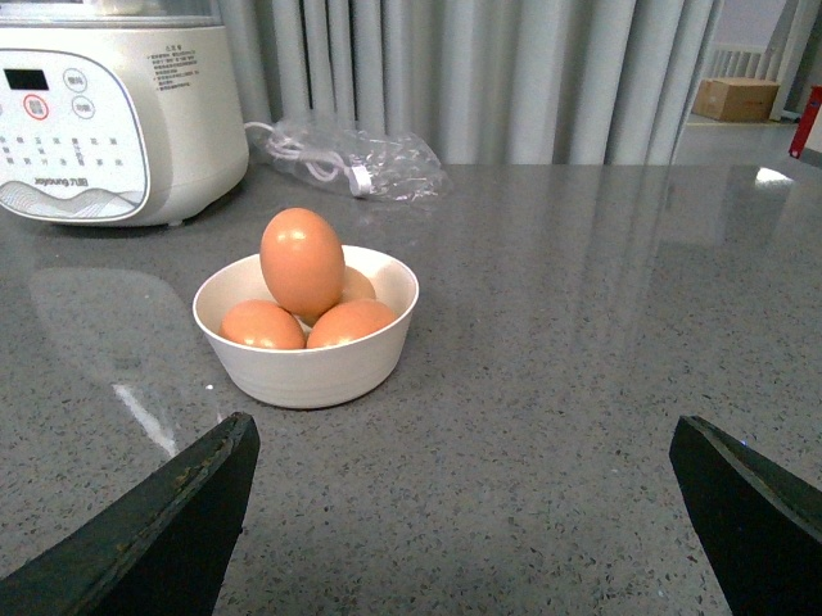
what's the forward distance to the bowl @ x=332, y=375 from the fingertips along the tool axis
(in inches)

~4.6 in

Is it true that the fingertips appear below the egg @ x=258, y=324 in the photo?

yes

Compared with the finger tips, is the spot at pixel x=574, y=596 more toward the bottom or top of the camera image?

bottom

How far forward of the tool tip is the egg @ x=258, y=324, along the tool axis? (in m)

~0.142 m

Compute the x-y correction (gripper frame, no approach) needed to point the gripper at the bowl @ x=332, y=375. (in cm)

4.6 cm to the left, then 7.6 cm down

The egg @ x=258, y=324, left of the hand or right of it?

left

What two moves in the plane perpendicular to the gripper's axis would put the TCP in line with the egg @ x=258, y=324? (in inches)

3.3 in to the left, then 2.4 in down

